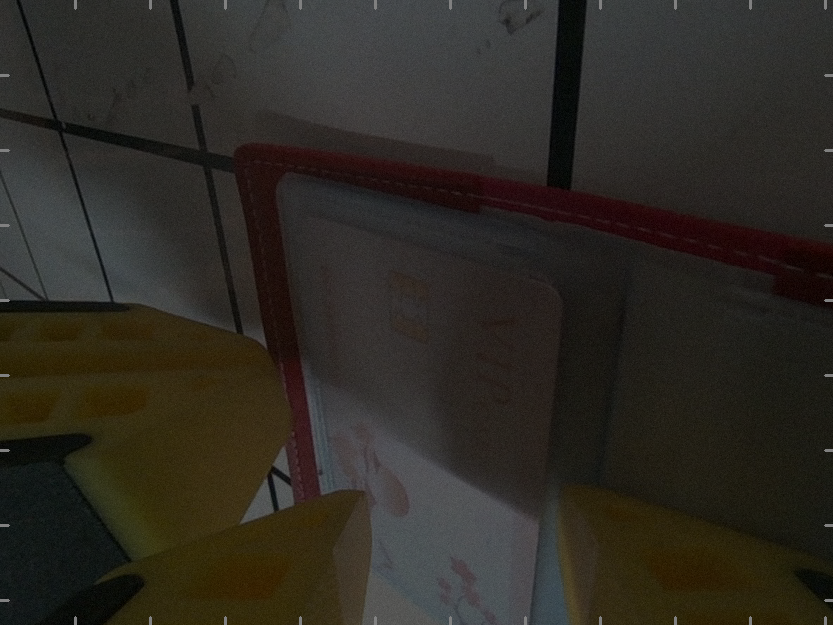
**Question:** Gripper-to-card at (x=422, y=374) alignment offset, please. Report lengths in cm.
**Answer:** 0.7 cm to the left; 1.9 cm up

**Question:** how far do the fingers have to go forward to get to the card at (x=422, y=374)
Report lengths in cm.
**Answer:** 1.4 cm

